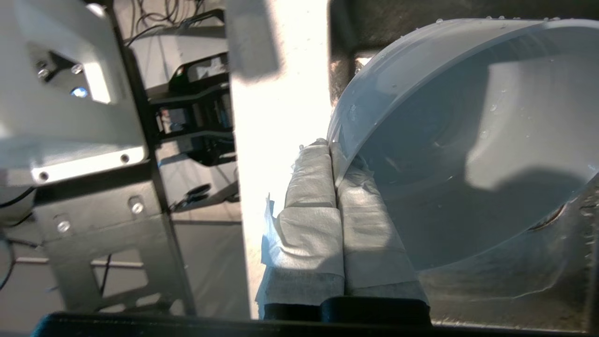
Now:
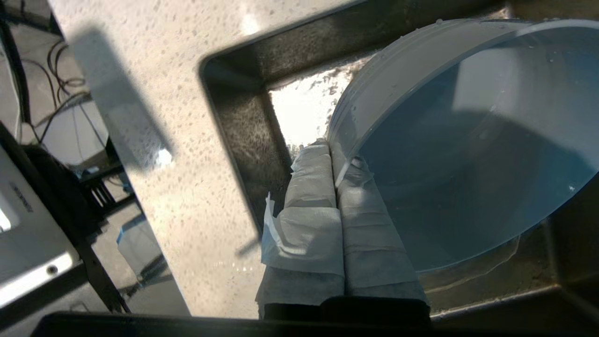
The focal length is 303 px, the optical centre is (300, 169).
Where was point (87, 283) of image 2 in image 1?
[148, 181]
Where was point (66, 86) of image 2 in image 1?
[146, 18]
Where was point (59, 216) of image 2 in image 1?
[142, 113]
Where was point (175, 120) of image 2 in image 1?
[293, 42]
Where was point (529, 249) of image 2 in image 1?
[567, 289]
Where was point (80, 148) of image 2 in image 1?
[147, 76]
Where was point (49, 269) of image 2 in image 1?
[123, 157]
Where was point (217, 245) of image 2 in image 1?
[291, 173]
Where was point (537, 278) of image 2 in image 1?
[567, 322]
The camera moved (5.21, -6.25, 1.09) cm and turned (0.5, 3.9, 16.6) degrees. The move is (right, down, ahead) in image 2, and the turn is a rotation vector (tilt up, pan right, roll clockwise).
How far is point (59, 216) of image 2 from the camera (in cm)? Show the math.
In image 1: (142, 113)
Lens distortion: small
Corrected for the turn = (142, 113) rotated by (-0.5, -3.9, -16.6) degrees = (106, 166)
Disparity in y = 166 - 216 = -50 px
Pixels from centre = 166 - 169 = -3 px
Depth = (focal length · move down - pixels from centre · move ahead) / disparity = (303 · (-6.25) - (-3) · 1.09) / (-50) = (-1893.75 - (-3.27)) / (-50) = -1890.48 / (-50) = 37.8 cm
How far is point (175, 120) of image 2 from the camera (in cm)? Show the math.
In image 1: (293, 42)
Lens distortion: small
Corrected for the turn = (293, 42) rotated by (-0.5, -3.9, -16.6) degrees = (237, 54)
Disparity in y = 54 - 120 = -66 px
Pixels from centre = 54 - 169 = -115 px
Depth = (focal length · move down - pixels from centre · move ahead) / disparity = (303 · (-6.25) - (-115) · 1.09) / (-66) = (-1893.75 - (-125.35)) / (-66) = -1768.4 / (-66) = 26.8 cm
